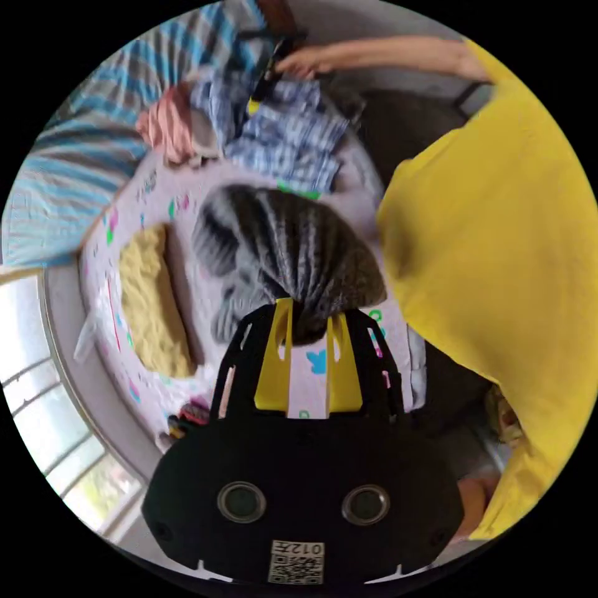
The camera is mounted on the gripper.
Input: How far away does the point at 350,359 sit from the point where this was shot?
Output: 8.1 cm
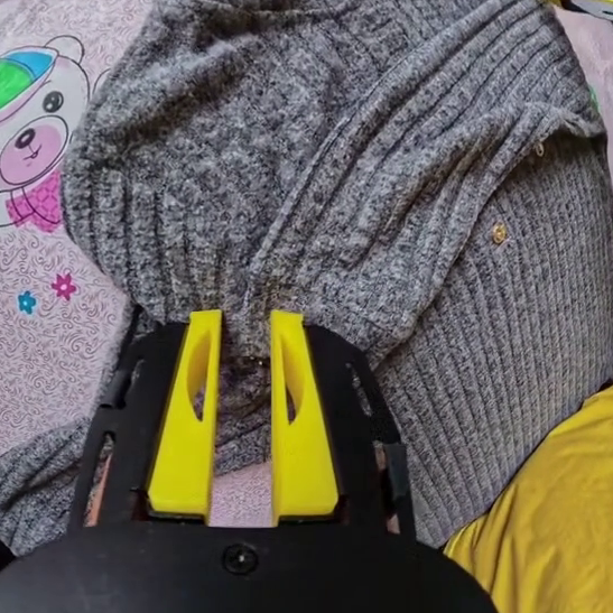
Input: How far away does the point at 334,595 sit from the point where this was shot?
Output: 4.1 cm
